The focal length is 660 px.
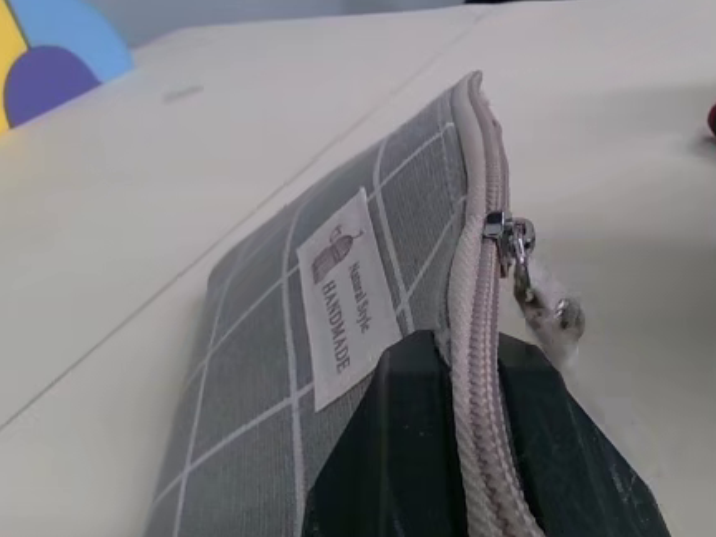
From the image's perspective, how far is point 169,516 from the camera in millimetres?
154

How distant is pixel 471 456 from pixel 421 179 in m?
0.08

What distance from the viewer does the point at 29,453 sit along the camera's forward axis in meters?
0.20

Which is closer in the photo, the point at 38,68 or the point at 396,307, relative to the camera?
the point at 396,307

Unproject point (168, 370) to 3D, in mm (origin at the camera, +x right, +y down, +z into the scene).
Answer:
(-64, 35, 226)

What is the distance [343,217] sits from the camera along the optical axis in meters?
0.16

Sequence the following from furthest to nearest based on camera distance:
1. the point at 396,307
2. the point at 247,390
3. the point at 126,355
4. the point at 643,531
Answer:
the point at 126,355 > the point at 247,390 > the point at 396,307 > the point at 643,531

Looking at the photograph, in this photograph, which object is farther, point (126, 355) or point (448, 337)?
point (126, 355)

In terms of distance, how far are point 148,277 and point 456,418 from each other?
241 millimetres

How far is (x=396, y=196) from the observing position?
0.473 ft

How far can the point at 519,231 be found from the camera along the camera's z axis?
0.10 meters

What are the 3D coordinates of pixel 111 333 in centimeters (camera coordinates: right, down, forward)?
(-9.3, 2.5, 25.3)

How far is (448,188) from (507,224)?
29 millimetres

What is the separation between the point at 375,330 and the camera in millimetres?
125

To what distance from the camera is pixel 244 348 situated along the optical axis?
17.1 cm

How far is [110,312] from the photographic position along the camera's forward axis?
267 mm

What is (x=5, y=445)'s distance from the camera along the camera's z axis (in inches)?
8.31

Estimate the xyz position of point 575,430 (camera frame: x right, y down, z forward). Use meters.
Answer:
(0.023, 0.017, 0.066)

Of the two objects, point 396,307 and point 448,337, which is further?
point 396,307

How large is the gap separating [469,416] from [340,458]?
0.047ft

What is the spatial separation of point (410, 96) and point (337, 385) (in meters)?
0.33

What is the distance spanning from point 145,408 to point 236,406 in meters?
0.07

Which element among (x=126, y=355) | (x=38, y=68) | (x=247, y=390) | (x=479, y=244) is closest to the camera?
(x=479, y=244)
